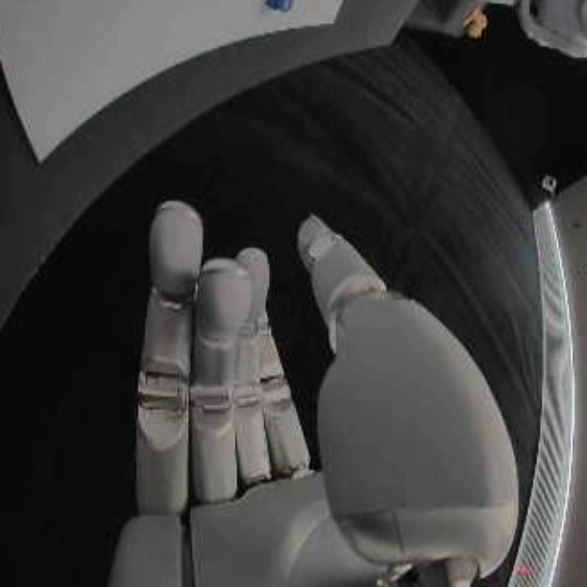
the spot at (166, 131) z distance from camera ... 21.6 cm
3D dist the spot at (175, 103) to the spot at (135, 110) ... 4.6 cm
the spot at (372, 70) vs the spot at (135, 110) nearer ... the spot at (135, 110)
